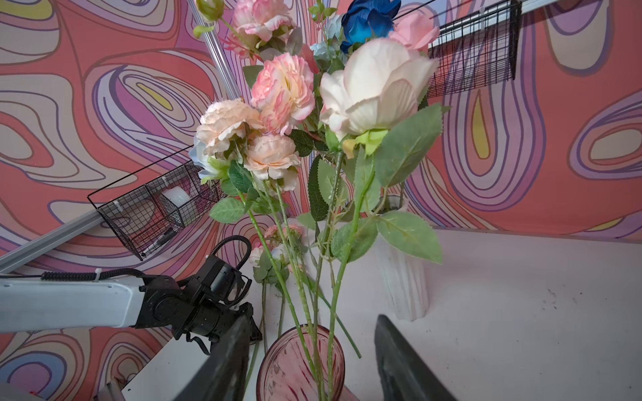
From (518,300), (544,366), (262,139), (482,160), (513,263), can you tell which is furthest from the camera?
(482,160)

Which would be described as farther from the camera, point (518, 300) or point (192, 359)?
point (192, 359)

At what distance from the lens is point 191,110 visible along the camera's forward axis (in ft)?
2.484

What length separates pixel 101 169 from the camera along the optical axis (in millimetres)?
586

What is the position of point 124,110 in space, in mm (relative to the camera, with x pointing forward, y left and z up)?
(621, 506, 233)

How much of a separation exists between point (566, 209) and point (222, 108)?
71.7 centimetres

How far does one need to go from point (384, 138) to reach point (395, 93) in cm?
2.8

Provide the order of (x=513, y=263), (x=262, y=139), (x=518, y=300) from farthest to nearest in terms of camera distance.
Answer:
(x=513, y=263), (x=518, y=300), (x=262, y=139)

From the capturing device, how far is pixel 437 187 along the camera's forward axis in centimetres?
63.2

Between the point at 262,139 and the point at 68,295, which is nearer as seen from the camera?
the point at 262,139

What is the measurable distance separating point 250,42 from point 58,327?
405mm

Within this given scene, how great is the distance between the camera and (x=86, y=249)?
566mm

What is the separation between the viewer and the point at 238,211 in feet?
0.973

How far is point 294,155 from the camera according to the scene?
27.2 cm

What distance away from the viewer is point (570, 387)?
0.307 metres

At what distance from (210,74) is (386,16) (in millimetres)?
744

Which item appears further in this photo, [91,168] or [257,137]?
[91,168]

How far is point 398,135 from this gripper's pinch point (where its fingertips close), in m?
0.129

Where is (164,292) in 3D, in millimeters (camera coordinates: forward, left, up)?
(356, 226, -137)

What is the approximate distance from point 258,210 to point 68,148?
587 millimetres

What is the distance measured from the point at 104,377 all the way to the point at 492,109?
113.4 cm

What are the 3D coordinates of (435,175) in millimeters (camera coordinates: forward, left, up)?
(618, -354, 64)

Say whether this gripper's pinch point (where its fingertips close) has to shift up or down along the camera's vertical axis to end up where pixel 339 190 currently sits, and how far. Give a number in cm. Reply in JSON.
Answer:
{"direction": "up", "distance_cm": 5.9}

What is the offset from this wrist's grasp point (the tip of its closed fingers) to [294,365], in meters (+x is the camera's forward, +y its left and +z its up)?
(0.180, 0.015, -0.139)

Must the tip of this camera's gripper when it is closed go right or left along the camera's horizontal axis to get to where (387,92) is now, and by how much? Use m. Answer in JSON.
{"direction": "right", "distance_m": 0.052}

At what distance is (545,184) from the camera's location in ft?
1.626

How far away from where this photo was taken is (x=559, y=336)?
1.166 ft
